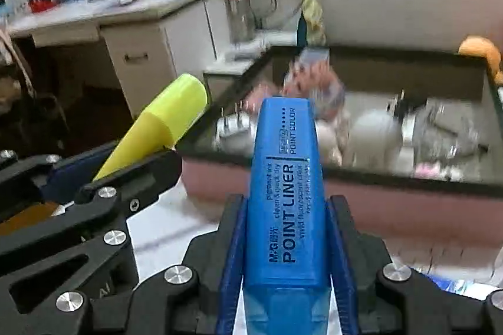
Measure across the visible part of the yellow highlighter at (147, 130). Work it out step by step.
True span ≈ 2.1 cm
Opposite edges: (134, 119), (169, 149)
Span in pixels = √((169 − 134)² + (149 − 119)²) = 46 px
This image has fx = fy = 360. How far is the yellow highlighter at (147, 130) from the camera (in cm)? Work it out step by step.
Distance = focal length × true span / span in pixels = 360 × 2.1 / 46 = 16.4 cm
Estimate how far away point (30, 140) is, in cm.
155.1
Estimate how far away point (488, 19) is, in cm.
117.7
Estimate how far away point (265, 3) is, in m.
1.485
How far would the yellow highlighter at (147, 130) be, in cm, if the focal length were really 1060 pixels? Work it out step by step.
Distance = focal length × true span / span in pixels = 1060 × 2.1 / 46 = 48.4 cm
